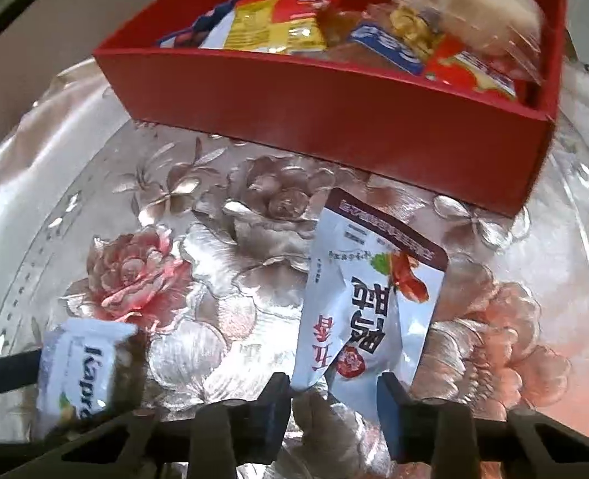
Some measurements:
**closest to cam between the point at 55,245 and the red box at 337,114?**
red box at 337,114

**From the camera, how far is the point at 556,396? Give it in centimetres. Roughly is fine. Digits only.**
14

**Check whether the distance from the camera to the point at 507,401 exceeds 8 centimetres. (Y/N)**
Y.

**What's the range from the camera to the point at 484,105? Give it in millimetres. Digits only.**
144

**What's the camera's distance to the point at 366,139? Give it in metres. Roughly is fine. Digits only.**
0.20

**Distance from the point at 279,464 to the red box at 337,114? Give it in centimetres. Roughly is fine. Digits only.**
16

